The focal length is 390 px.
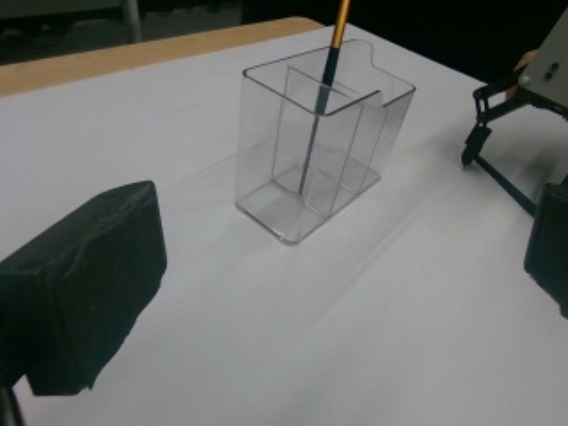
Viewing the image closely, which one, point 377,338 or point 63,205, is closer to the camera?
point 377,338

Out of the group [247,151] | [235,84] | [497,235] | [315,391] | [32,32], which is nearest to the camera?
[315,391]

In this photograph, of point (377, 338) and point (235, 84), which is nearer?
point (377, 338)

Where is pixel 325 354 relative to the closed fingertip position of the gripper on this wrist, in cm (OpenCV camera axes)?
(0.4, 7.7, 10.3)

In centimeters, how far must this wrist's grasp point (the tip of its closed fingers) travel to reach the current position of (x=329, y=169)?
13.4

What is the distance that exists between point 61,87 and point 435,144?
37.5 cm

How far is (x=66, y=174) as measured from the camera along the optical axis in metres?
0.294

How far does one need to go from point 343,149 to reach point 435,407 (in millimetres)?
155

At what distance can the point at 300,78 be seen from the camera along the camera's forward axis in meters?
0.248

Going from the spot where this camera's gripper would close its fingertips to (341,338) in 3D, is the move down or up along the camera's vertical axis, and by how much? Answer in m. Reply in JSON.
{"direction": "down", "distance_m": 0.071}

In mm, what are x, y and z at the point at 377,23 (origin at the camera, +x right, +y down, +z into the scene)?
(246, -498, 993)

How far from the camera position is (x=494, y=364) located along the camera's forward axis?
0.718 ft

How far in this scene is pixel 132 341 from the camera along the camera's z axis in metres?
0.207

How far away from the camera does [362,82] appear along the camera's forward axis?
30.9cm

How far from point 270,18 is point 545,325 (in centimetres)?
142.1

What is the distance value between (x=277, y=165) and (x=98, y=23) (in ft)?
7.433

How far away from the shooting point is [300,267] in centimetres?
25.7

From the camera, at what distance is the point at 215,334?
215mm

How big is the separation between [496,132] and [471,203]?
16.6 cm

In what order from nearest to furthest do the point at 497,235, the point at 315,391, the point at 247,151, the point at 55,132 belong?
1. the point at 315,391
2. the point at 247,151
3. the point at 497,235
4. the point at 55,132

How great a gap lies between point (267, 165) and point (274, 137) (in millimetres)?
23

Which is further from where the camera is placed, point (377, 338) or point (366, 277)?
point (366, 277)

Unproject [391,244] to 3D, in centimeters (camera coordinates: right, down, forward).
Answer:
(8.1, 2.3, 28.3)

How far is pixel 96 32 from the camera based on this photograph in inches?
79.13

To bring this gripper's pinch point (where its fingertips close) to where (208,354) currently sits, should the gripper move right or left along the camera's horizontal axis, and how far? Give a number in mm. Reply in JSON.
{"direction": "left", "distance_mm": 59}

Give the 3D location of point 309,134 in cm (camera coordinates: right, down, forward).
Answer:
(1.4, -4.3, 20.9)

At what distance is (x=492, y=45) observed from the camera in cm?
78.9
